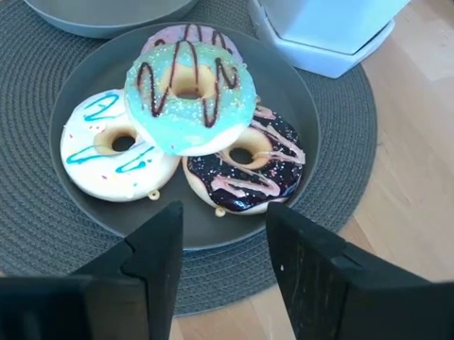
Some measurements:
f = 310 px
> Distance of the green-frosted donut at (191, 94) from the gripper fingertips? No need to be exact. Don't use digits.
one hundred eleven millimetres
